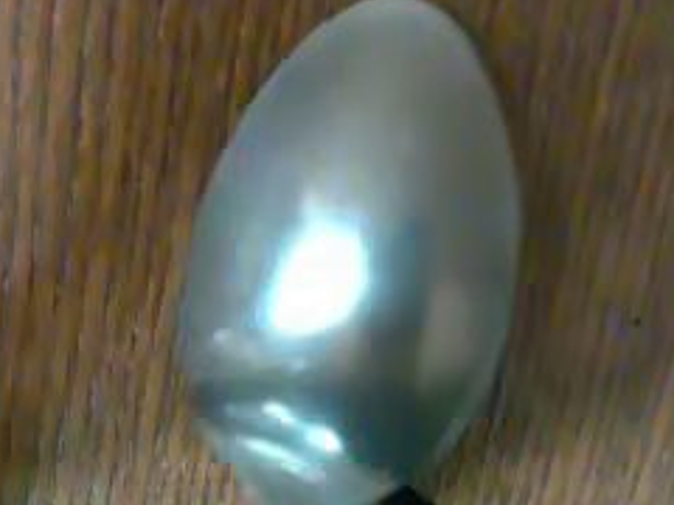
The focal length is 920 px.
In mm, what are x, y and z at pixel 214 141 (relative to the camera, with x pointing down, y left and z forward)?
(-10, 12, 85)

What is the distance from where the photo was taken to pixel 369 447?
3.55 inches

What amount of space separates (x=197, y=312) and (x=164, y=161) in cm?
1.5

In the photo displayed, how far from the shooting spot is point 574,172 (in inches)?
3.76

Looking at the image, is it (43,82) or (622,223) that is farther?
(622,223)

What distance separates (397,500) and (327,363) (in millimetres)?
15

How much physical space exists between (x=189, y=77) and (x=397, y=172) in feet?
0.07

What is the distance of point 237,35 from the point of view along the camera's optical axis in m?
0.08

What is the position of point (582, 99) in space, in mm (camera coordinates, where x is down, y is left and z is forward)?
(-15, -23, 93)

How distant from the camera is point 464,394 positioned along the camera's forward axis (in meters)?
0.09

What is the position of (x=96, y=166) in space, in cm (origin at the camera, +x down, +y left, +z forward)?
(-0.8, 2.2, 8.2)

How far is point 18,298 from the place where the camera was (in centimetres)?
8.5

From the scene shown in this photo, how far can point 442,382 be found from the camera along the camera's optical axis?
0.298 feet

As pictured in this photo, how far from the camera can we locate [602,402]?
10.7 centimetres

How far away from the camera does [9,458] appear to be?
0.09m

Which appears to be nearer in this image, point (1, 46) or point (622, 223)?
point (1, 46)

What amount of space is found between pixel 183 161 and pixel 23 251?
0.02 m

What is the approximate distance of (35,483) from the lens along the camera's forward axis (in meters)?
0.09

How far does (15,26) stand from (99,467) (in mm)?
47

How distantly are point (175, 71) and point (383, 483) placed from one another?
0.148 feet
